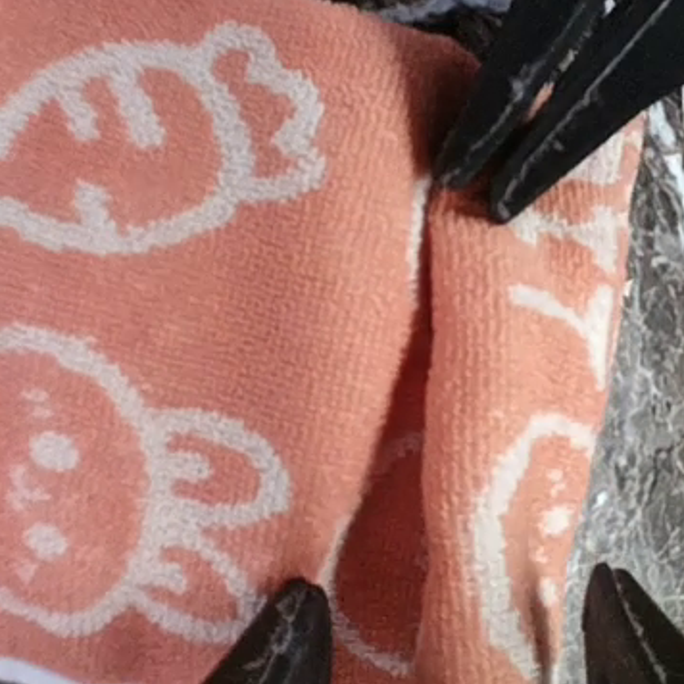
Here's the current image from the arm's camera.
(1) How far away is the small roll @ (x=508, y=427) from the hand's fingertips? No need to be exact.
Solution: About 3 cm.
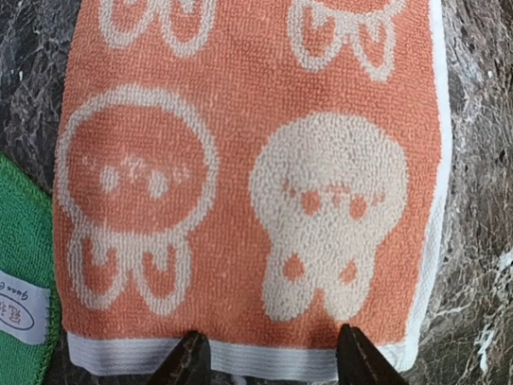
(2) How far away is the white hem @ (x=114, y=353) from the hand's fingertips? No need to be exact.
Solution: About 5 cm.
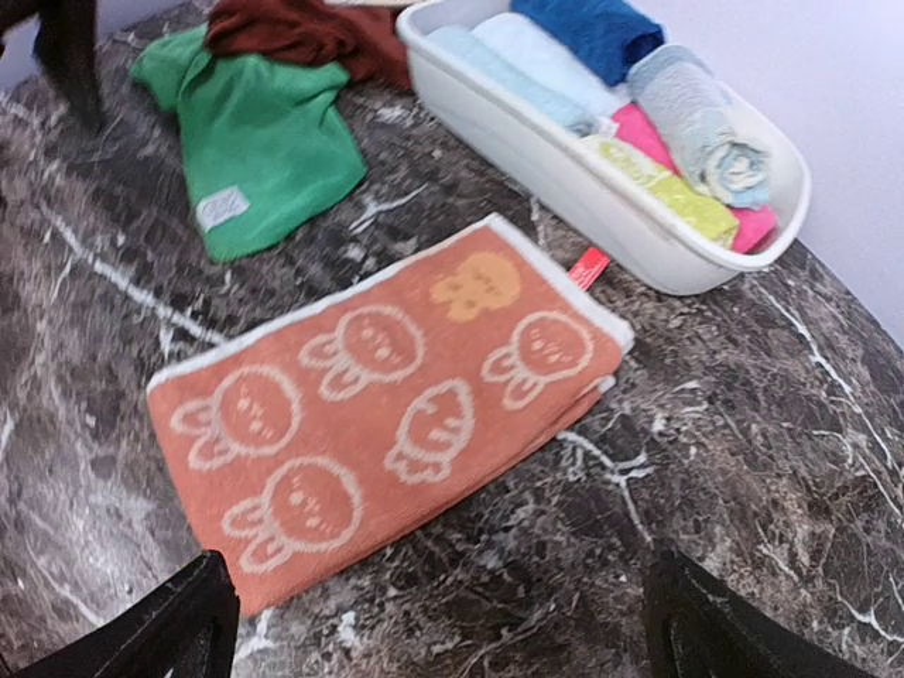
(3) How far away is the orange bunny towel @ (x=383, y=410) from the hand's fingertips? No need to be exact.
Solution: About 15 cm.
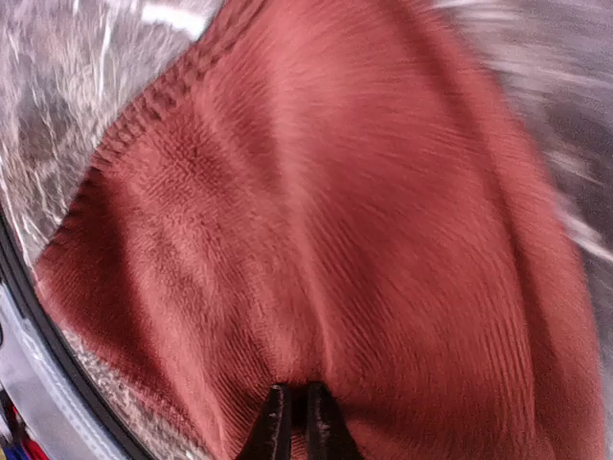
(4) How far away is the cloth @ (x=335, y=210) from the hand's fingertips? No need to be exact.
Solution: About 6 cm.
